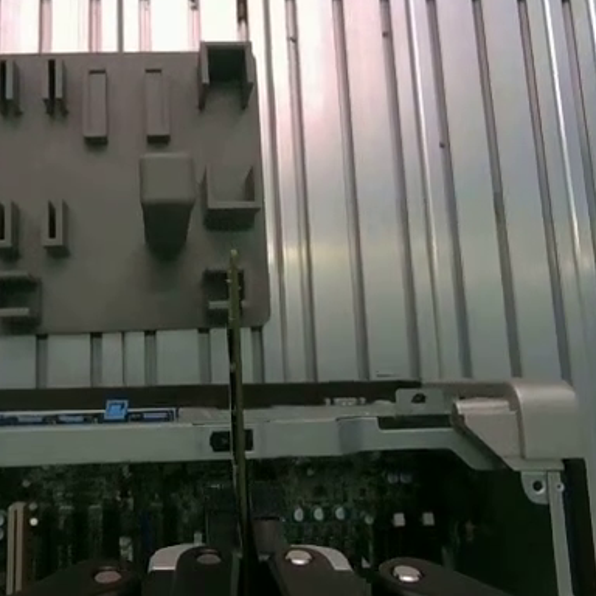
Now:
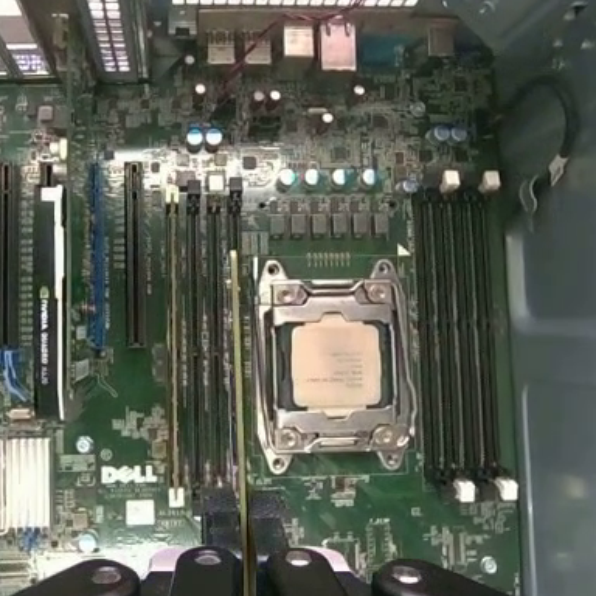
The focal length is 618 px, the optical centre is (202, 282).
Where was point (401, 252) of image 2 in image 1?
[364, 563]
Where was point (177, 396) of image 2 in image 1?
out of view
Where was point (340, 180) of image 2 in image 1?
[319, 517]
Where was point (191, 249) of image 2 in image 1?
hidden
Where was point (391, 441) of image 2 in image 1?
out of view
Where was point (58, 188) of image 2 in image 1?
hidden
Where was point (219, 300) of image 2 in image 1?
out of view
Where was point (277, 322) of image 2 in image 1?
out of view
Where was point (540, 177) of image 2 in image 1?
[461, 526]
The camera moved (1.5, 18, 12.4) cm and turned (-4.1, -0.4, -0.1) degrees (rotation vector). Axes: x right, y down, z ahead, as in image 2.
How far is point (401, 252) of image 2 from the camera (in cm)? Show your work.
In image 1: (364, 563)
Lens distortion: small
With the camera's turn undone = (364, 563) rotated by (4.1, 0.4, 0.1) degrees = (363, 512)
Disparity in y = 512 − 252 = 260 px
Pixels from centre = 512 − 282 = 230 px
Depth = (focal length × move down − pixels from centre × move ahead) / disparity = (618 × 18 − 230 × 12.4) / 260 = (11124 − 2852) / 260 = 8272 / 260 = 31.8 cm
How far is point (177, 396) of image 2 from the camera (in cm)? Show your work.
In image 1: out of view, so can't triangulate
Depth ≈ 29.7 cm
